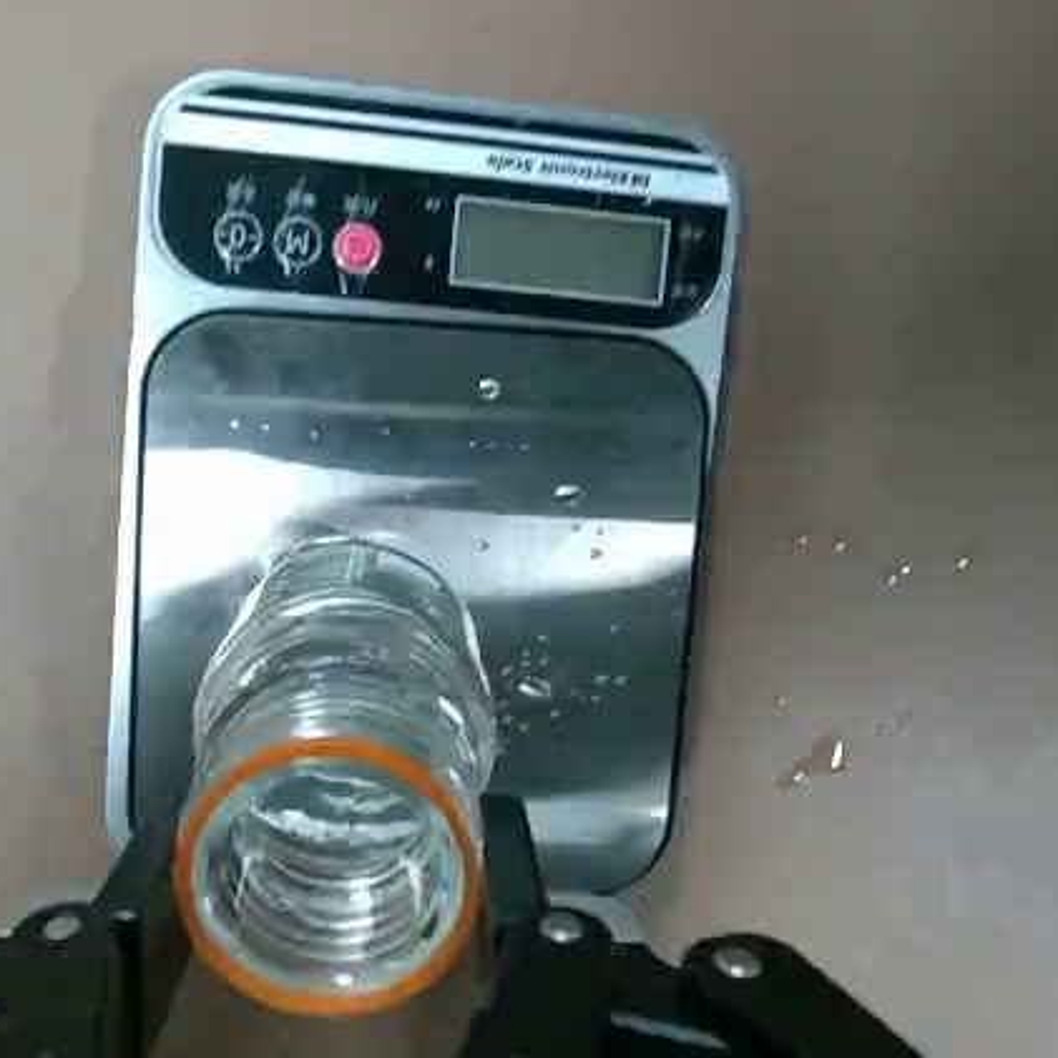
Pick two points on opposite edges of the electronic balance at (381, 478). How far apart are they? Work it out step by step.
Physical size ≈ 14.7 cm
Edges: (127, 449), (701, 515)
Size in the image = sqrt((701 - 127)^2 + (515 - 449)^2) = 578 px
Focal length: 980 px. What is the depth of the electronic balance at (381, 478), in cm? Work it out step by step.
Depth = focal length * physical size / size in the image = 980 * 14.7 / 578 = 24.9 cm
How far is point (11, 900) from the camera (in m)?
0.268
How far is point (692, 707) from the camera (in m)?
0.277
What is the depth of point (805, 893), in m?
0.286
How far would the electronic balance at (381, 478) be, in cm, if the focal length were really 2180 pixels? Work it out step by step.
Depth = focal length * physical size / size in the image = 2180 * 14.7 / 578 = 55.4 cm
